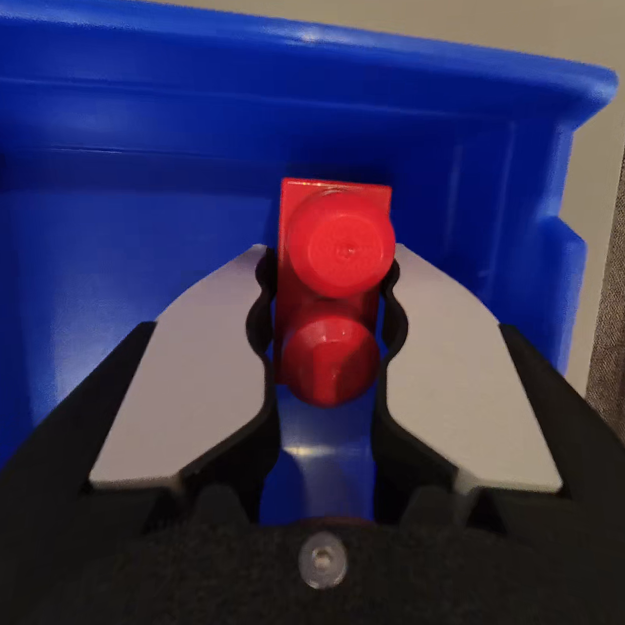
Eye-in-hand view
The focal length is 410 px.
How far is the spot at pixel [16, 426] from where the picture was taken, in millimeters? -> 188
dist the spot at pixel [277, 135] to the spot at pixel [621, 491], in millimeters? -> 125
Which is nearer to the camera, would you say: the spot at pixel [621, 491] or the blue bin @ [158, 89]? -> spot at pixel [621, 491]
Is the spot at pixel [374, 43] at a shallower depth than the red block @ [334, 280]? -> yes
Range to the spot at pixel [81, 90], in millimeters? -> 97
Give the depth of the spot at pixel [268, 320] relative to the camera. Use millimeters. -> 107
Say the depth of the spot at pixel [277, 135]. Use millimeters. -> 131
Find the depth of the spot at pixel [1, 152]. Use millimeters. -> 156
